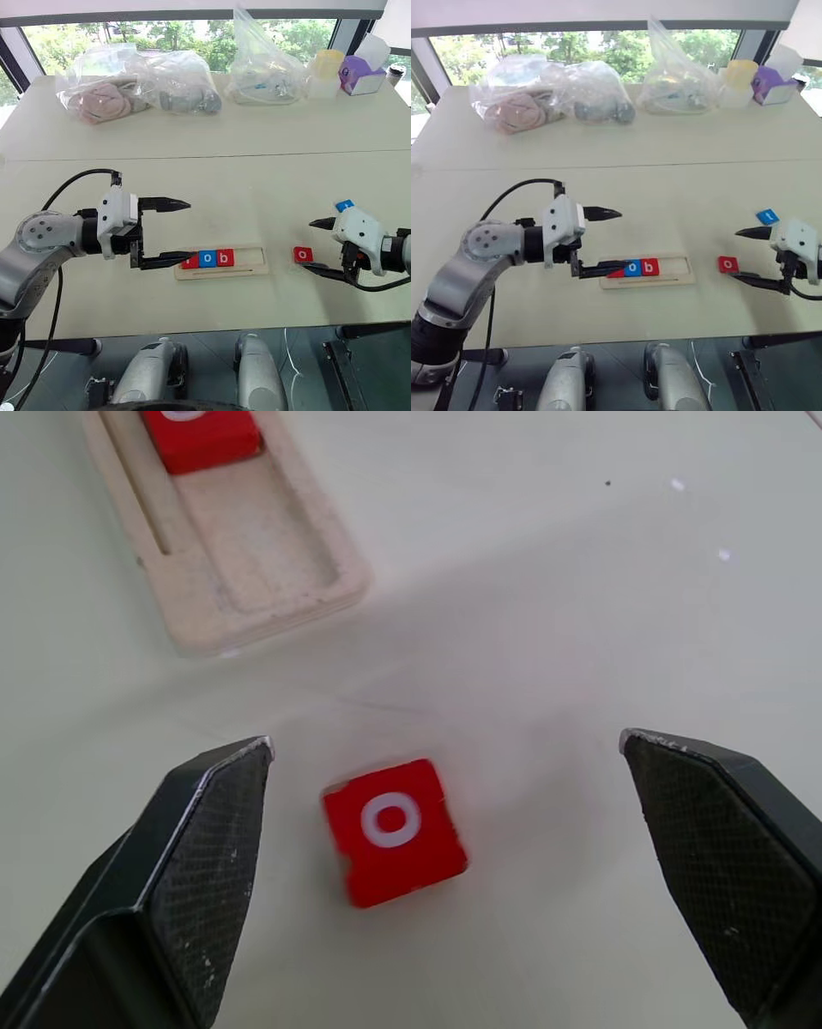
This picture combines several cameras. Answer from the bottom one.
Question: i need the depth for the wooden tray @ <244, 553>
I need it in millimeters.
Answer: 158 millimeters.

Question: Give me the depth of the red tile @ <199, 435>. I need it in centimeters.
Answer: 16.1 centimeters.

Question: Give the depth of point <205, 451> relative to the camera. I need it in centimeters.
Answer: 16.1 centimeters.

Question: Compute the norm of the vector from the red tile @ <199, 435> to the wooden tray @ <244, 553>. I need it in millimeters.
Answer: 42 millimeters.

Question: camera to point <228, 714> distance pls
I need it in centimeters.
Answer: 14.0 centimeters.

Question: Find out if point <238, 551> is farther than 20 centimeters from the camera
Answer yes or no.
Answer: No.

